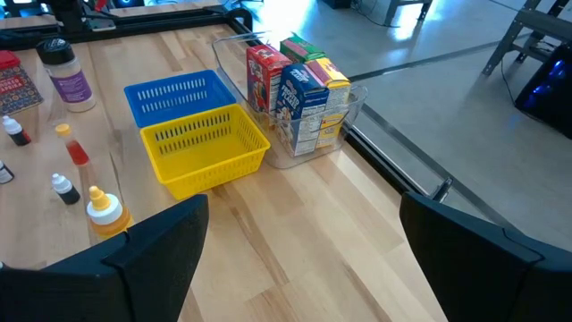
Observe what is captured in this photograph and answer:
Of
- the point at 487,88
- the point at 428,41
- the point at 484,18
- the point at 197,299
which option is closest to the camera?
the point at 197,299

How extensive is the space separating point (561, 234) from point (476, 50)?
2215mm

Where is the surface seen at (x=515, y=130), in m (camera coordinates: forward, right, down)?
(2.063, 1.664, -0.219)

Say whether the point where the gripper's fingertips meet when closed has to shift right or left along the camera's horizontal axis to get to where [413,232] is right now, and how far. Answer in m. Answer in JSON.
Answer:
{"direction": "right", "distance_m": 0.034}

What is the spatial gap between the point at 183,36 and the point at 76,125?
374 millimetres

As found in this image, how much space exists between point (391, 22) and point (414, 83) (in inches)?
52.43

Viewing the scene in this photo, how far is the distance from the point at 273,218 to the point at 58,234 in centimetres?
26.2

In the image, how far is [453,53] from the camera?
289.0 cm

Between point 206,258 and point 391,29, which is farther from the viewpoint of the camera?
point 391,29

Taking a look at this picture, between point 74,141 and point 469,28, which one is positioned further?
point 469,28

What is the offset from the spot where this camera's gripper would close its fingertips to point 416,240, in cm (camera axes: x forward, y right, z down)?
(-1.1, 3.4, 0.8)

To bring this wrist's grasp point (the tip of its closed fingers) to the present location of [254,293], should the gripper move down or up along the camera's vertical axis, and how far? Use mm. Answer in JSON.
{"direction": "down", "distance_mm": 129}

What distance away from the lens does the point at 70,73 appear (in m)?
0.46

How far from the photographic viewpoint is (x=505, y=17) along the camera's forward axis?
3.69 m

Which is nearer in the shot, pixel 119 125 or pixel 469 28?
pixel 119 125

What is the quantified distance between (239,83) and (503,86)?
2.79 metres

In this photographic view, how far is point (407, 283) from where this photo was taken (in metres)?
0.34

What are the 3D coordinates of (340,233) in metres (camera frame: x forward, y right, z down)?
(0.386, 0.076, 0.096)

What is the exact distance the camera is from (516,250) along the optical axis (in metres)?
0.06

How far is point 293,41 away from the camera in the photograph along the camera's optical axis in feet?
1.57

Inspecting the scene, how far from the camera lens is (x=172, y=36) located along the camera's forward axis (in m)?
0.73

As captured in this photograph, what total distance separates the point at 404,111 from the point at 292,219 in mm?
1970

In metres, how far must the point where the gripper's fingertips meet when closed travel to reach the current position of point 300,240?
0.28

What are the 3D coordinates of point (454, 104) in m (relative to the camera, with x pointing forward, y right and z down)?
(2.230, 1.322, -0.436)

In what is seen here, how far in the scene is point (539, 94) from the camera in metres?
2.12

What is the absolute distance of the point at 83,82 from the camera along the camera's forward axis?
48.2 centimetres

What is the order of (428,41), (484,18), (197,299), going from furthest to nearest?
(484,18) → (428,41) → (197,299)
